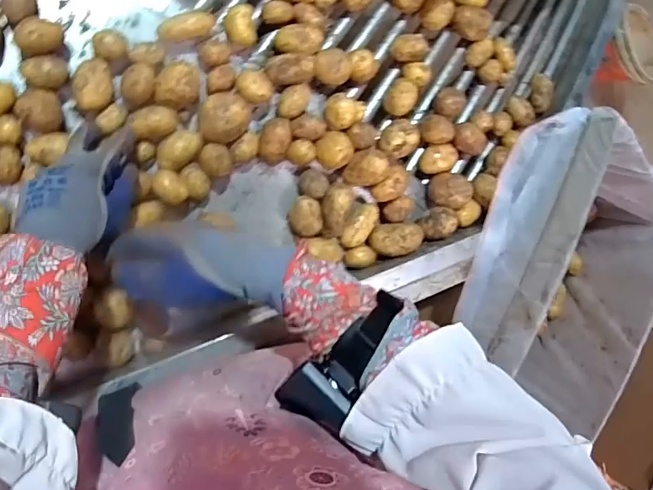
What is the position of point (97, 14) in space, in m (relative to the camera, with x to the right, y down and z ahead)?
(-0.219, -0.253, 0.459)

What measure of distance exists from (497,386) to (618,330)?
1.930ft

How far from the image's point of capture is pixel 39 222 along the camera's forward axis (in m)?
0.347

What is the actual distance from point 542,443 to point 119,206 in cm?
36.9

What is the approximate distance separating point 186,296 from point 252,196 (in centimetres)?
20.4

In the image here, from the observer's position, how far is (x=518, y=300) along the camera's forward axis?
62.3 cm

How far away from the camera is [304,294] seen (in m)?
0.368

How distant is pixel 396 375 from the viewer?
33.8 cm

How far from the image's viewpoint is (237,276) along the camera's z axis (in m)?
0.381

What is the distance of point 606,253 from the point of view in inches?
33.35

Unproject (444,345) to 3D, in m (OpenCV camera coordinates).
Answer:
(0.085, 0.067, 0.352)

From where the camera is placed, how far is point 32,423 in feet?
0.869

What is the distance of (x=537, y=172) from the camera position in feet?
2.118

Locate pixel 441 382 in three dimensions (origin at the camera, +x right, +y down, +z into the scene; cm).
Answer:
(7.9, 8.8, 32.9)

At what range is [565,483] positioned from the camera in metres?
0.240

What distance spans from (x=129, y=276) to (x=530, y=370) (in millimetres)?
772
